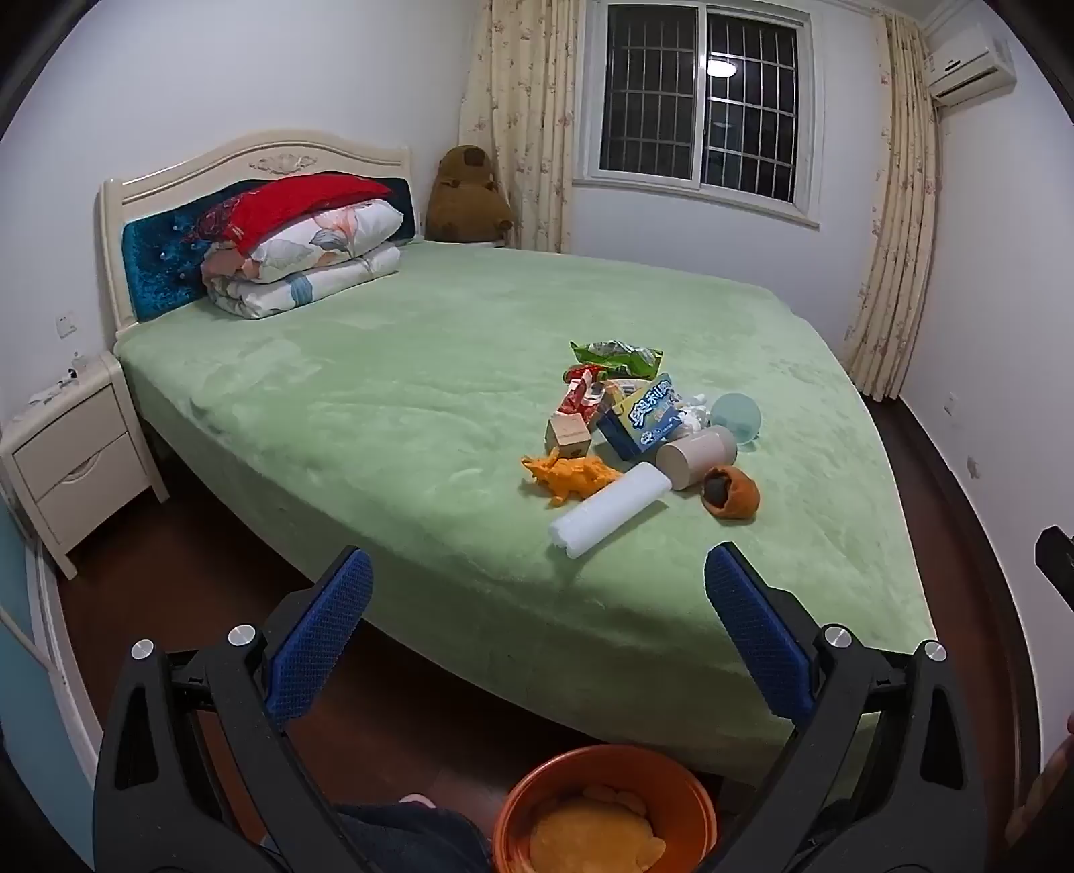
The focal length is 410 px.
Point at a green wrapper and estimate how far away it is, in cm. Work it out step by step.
Position in the image: (639, 362)
Edge pixels: (572, 348), (658, 366)
Span in pixels = sqrt((658 - 572)**2 + (366 - 348)**2) = 88 px
Physical span ~ 13.7 cm
Distance from the camera = focal length * physical span / span in pixels = 410 * 13.7 / 88 = 63.8 cm
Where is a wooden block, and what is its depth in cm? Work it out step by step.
Position in the image: (568, 434)
Edge pixels: (546, 435), (590, 435)
Span in pixels = 590 - 546 = 44 px
Physical span ~ 4.5 cm
Distance from the camera = focal length * physical span / span in pixels = 410 * 4.5 / 44 = 41.9 cm
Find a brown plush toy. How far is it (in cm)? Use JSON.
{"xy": [468, 207], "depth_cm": 220.9}
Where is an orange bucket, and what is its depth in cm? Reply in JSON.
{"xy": [643, 771], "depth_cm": 37.0}
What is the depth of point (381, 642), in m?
0.74
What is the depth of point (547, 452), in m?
0.44
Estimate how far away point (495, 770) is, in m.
0.53
